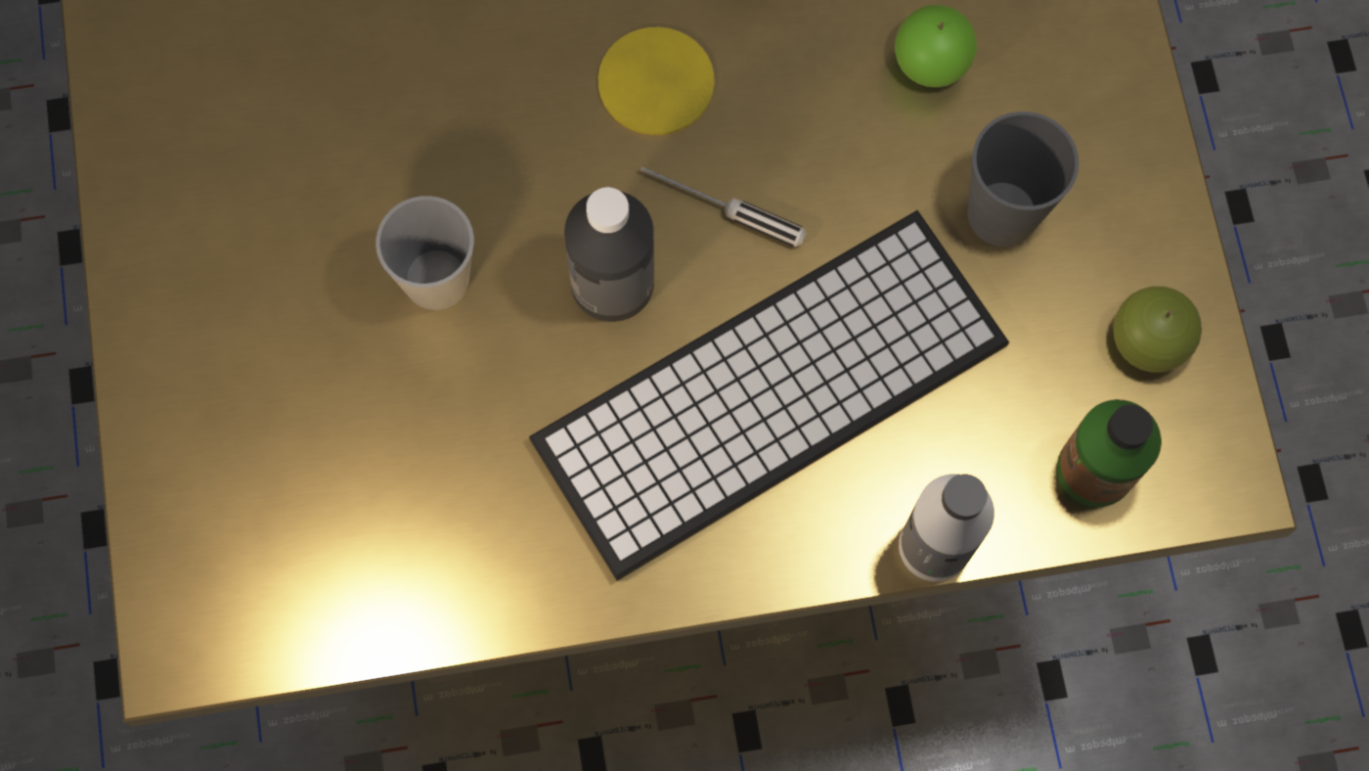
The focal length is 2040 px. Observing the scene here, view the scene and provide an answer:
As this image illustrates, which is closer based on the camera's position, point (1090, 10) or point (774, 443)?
point (774, 443)

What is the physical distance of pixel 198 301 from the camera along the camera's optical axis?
1.60 metres

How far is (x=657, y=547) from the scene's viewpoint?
153.5 cm

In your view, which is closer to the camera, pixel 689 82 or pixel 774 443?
pixel 774 443

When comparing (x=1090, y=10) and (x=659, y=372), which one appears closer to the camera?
(x=659, y=372)

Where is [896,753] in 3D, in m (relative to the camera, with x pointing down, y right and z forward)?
(0.397, 0.228, 2.196)

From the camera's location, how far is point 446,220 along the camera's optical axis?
1.56 m

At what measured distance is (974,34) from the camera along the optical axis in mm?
1630

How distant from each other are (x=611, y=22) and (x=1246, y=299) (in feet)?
3.27

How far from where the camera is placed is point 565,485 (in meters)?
1.55

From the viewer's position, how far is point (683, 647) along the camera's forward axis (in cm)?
222.7

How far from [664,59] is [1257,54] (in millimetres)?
1058

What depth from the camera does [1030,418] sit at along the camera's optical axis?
5.194ft

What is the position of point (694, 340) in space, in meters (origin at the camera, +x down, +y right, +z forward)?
(-0.035, 0.008, 1.586)

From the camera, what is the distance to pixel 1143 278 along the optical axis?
1.62m

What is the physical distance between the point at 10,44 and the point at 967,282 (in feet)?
4.45

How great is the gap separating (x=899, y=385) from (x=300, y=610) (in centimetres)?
48.6
